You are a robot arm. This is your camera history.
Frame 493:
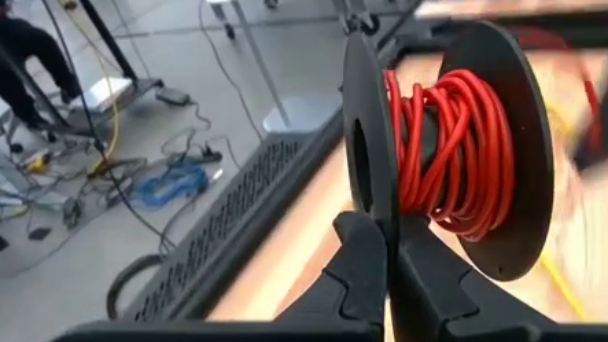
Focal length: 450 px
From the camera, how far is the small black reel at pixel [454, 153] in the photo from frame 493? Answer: It's 0.1 m away.
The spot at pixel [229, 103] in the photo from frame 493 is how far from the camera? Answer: Looks like 2.4 m.
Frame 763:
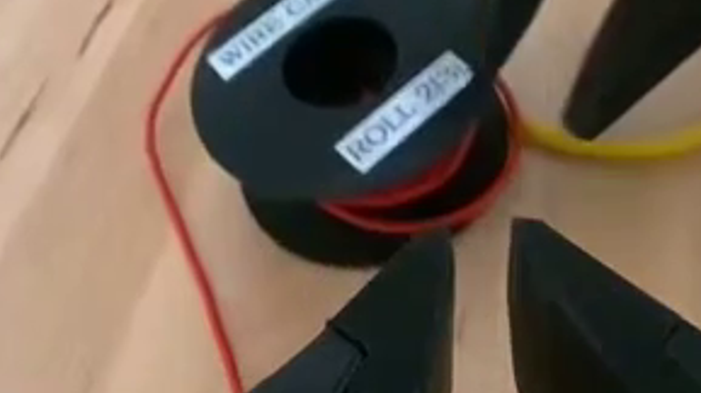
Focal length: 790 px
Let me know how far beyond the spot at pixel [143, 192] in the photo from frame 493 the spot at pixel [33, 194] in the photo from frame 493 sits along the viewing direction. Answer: It's 0.3 m deeper.
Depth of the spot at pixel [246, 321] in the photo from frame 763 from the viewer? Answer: It's 0.2 m away.
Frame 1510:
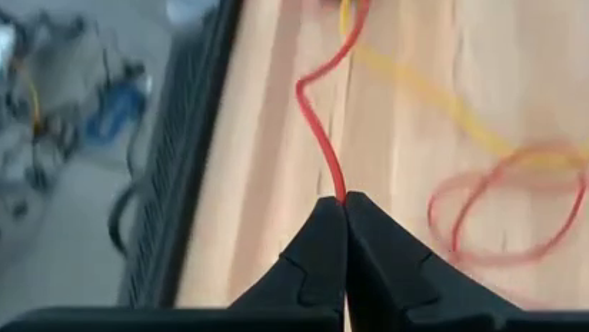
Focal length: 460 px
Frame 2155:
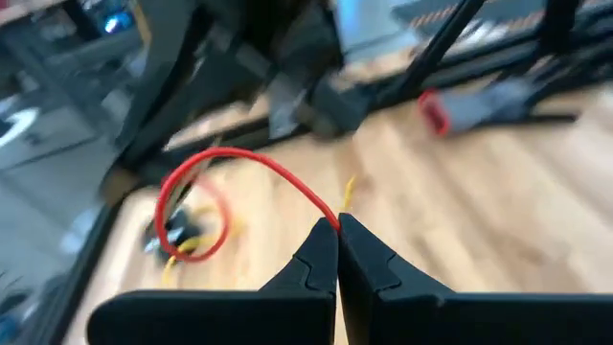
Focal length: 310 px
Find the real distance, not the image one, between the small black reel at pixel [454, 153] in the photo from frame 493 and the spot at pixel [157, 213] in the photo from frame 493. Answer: roughly 1.9 m
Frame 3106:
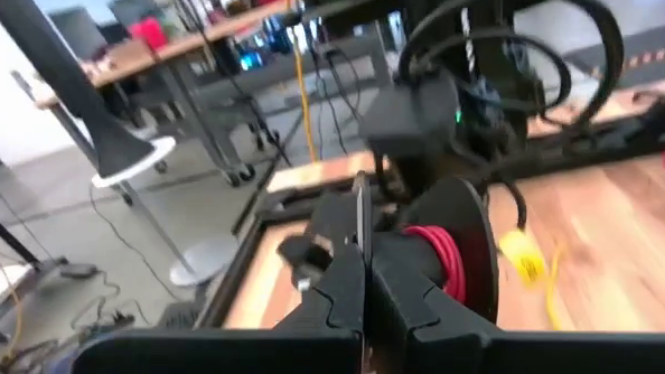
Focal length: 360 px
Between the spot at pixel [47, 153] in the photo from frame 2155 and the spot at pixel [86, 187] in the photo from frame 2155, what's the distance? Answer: That's roughly 1.0 m.
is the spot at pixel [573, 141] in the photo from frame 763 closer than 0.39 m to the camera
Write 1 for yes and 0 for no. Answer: 1
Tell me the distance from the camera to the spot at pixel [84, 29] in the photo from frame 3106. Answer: The depth is 4.0 m.
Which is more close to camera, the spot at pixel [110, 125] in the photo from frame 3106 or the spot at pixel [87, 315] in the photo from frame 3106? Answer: The spot at pixel [110, 125] in the photo from frame 3106 is closer.
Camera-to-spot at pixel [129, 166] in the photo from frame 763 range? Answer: It's about 0.2 m away.
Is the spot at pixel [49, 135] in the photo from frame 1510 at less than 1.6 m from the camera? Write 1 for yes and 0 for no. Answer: 0
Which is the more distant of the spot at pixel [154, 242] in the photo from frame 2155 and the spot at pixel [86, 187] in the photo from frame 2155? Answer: The spot at pixel [86, 187] in the photo from frame 2155, it's more distant.
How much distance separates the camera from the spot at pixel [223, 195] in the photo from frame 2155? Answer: Close to 0.5 m.
